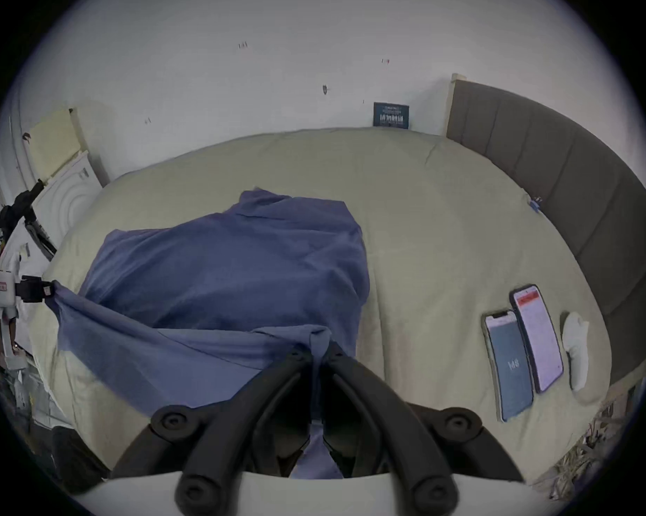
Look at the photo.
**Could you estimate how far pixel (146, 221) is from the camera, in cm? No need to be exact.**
36

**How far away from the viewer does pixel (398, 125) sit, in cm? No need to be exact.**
77

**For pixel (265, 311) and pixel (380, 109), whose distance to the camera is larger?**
pixel (380, 109)

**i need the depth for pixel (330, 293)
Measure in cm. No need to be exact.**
19

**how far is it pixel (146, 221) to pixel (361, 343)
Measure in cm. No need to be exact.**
53

